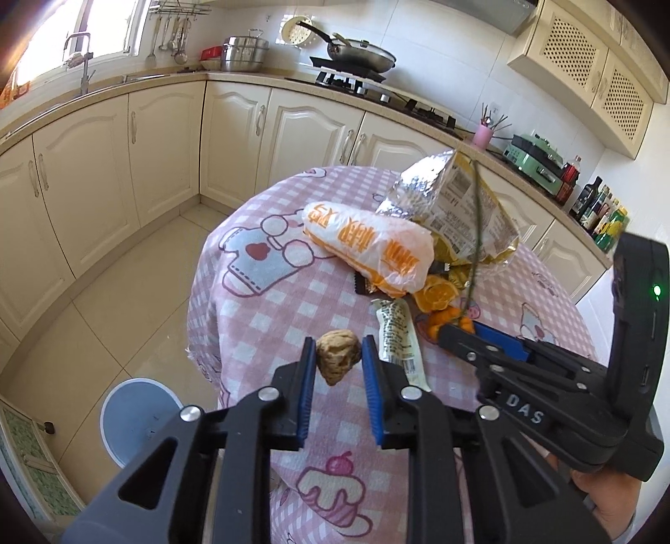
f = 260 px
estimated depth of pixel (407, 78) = 1.020 m
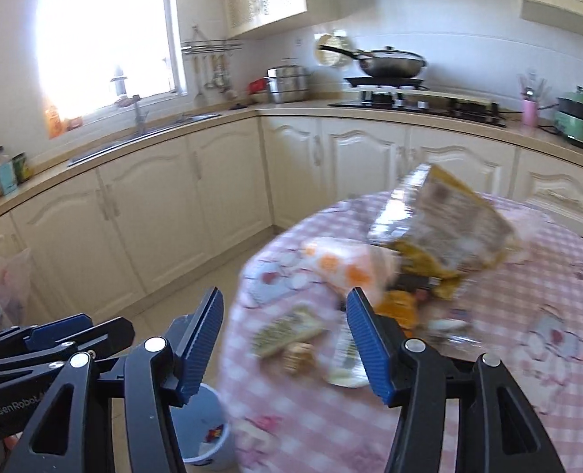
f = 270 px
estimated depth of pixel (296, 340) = 0.214 m
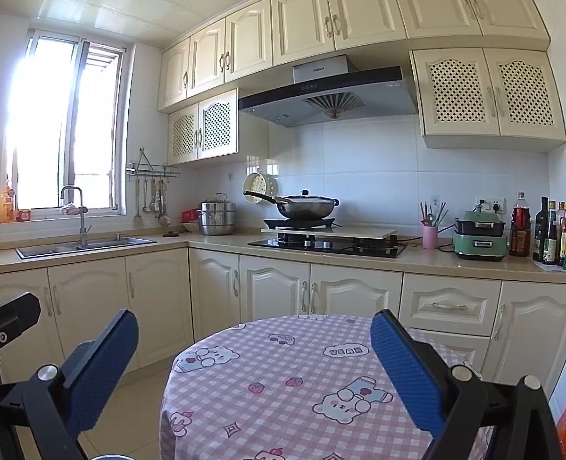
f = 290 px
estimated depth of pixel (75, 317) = 1.071 m
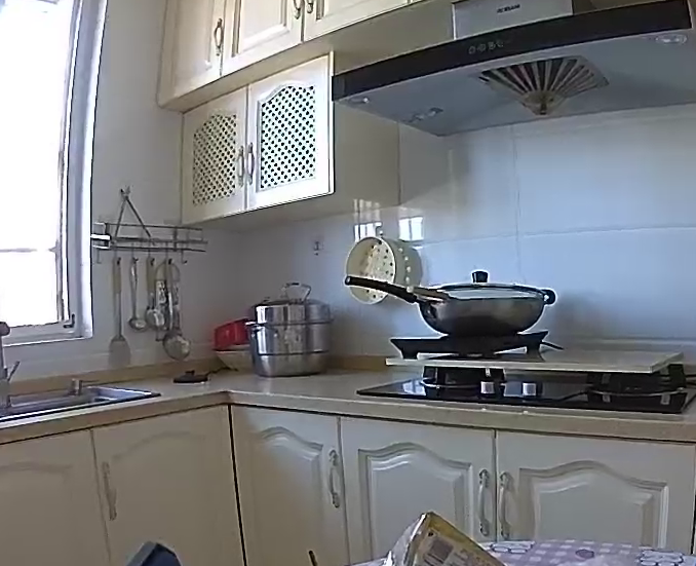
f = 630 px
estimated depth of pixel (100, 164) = 2.060 m
